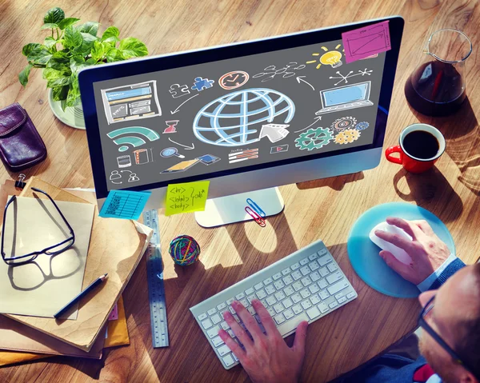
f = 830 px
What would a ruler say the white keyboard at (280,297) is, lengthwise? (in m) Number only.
0.25
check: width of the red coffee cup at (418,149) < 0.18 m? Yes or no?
Yes
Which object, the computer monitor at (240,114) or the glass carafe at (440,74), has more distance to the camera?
glass carafe
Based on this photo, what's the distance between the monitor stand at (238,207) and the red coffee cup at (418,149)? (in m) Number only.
0.33
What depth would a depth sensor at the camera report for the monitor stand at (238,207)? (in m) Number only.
1.45
